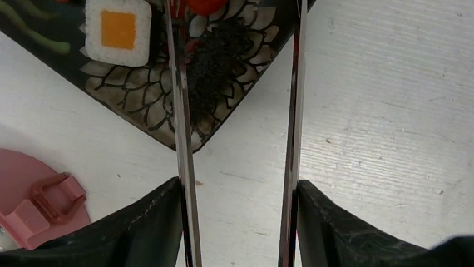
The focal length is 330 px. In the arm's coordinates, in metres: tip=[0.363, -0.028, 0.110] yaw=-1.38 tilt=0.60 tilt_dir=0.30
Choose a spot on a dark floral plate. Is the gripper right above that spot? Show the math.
Dark floral plate: pixel (46, 26)
Spot straight below the gripper: (255, 133)
Offset right in the image ≈ -0.139 m
Offset up in the image ≈ 0.076 m
Image right, in the arm's axes = (cos(yaw), sin(yaw)) = (cos(-1.38), sin(-1.38)) = (0.190, -0.982)
Image up, in the arm's axes = (-sin(yaw), cos(yaw)) = (0.982, 0.190)
Move = offset right × image right + offset up × image up = -0.139 × (0.190, -0.982) + 0.076 × (0.982, 0.190) = (0.048, 0.151) m
New position = tip + move = (0.363, -0.028) + (0.048, 0.151) = (0.411, 0.123) m
Distance to move = √(0.048² + 0.151²) = 0.158 m
Lined up (within 0.02 m)? 0.158 ≥ 0.02, so no
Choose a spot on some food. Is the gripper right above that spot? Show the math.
Food: pixel (118, 21)
Spot straight below the gripper: (255, 133)
Offset right in the image ≈ -0.081 m
Offset up in the image ≈ 0.077 m
Image right, in the arm's axes = (cos(yaw), sin(yaw)) = (cos(-1.38), sin(-1.38)) = (0.190, -0.982)
Image up, in the arm's axes = (-sin(yaw), cos(yaw)) = (0.982, 0.190)
Move = offset right × image right + offset up × image up = -0.081 × (0.190, -0.982) + 0.077 × (0.982, 0.190) = (0.060, 0.094) m
New position = tip + move = (0.363, -0.028) + (0.060, 0.094) = (0.423, 0.066) m
Distance to move = √(0.060² + 0.094²) = 0.112 m
Lined up (within 0.02 m)? 0.112 ≥ 0.02, so no
